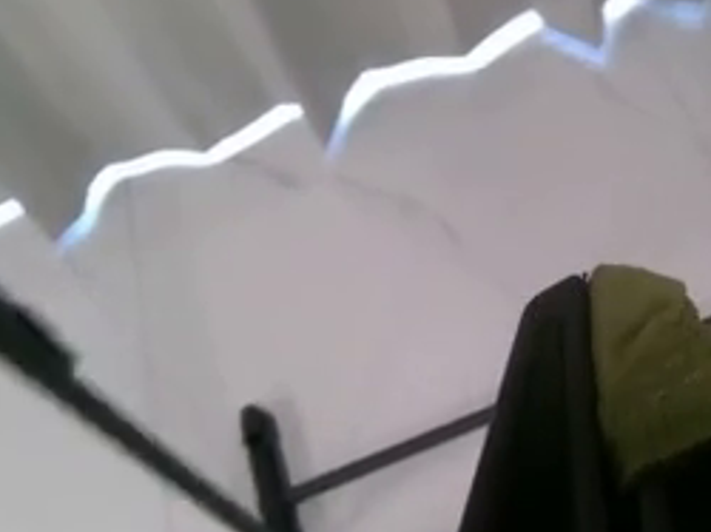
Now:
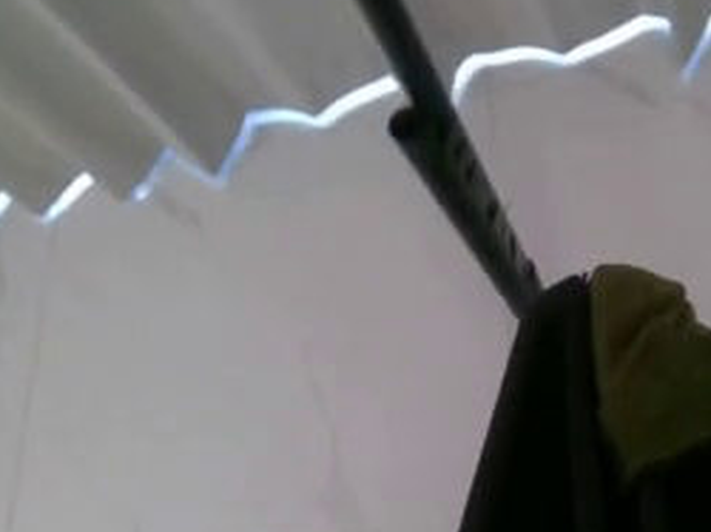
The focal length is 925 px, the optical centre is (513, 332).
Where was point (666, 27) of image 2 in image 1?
[300, 112]
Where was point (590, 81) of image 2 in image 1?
[236, 174]
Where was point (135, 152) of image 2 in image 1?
out of view
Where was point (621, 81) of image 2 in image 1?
[267, 170]
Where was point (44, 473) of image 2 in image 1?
out of view
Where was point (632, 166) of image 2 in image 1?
[281, 251]
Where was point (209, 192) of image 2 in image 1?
out of view
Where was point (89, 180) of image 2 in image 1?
out of view
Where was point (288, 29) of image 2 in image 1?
out of view
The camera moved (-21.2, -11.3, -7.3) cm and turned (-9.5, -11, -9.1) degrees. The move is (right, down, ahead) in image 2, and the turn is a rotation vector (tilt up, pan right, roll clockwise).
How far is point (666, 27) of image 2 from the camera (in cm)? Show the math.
Same point in image 1: (300, 112)
Lens distortion: small
Corrected for the turn = (300, 112) rotated by (9.5, 11, 9.1) degrees = (525, -70)
Disparity in x = 525 - 666 = -141 px
Pixels from centre = 525 - 513 = 12 px
Depth = (focal length · move right - pixels from centre · move ahead) / disparity = (925 · (-21.2) - 12 · (-7.3)) / (-141) = (-19610 - (-87.6)) / (-141) = -19522.4 / (-141) = 138.5 cm
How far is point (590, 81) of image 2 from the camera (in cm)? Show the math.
Same point in image 1: (236, 174)
Lens distortion: small
Corrected for the turn = (236, 174) rotated by (9.5, 11, 9.1) degrees = (453, -10)
Disparity in x = 453 - 590 = -137 px
Pixels from centre = 453 - 513 = -60 px
Depth = (focal length · move right - pixels from centre · move ahead) / disparity = (925 · (-21.2) - (-60) · (-7.3)) / (-137) = (-19610 - 438) / (-137) = -20048 / (-137) = 146.3 cm
